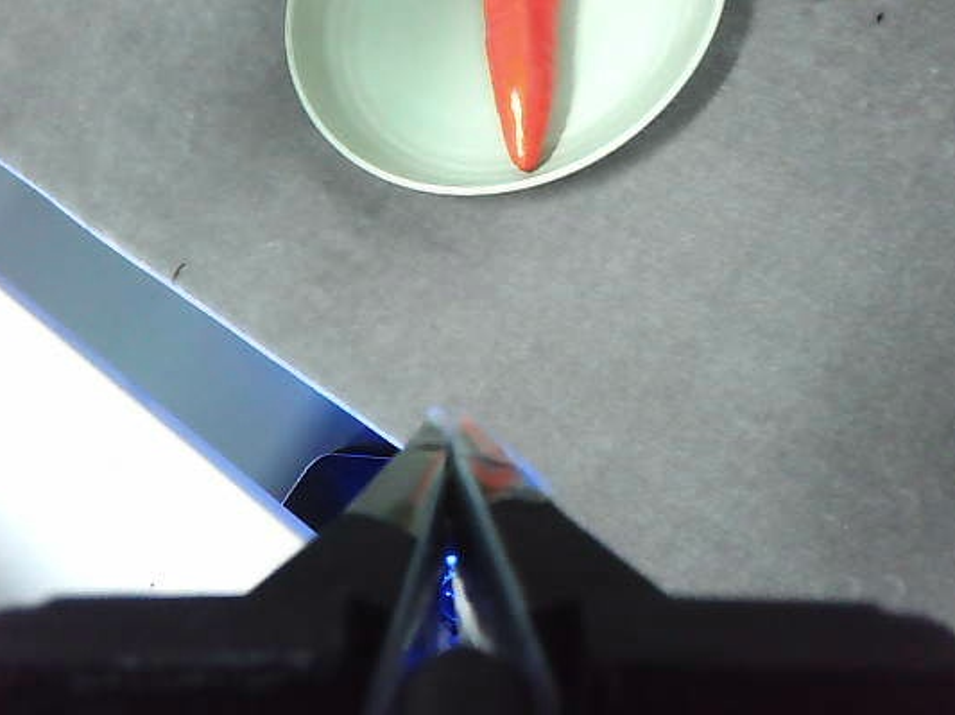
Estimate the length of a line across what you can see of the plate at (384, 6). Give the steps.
Physical span ≈ 20.0 cm
Edges: (285, 25), (715, 25)
Span in the image = 715 − 285 = 430 px
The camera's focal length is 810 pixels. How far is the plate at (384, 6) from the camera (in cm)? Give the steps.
Distance from the camera = focal length × physical span / span in the image = 810 × 20.0 / 430 = 37.7 cm
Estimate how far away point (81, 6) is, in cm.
45.9
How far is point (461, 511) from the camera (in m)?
0.110
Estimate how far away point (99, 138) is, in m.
0.428
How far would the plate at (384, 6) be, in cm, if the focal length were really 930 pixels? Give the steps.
Distance from the camera = focal length × physical span / span in the image = 930 × 20.0 / 430 = 43.3 cm
